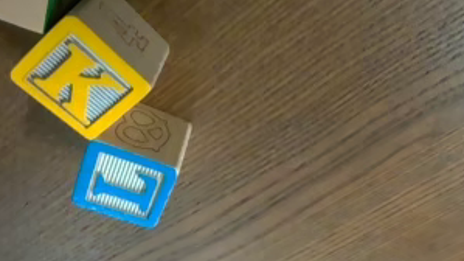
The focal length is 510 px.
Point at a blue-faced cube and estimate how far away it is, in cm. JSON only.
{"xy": [129, 173], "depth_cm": 16.7}
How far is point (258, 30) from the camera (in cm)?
17.2
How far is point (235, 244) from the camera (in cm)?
23.1
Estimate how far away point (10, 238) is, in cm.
22.3
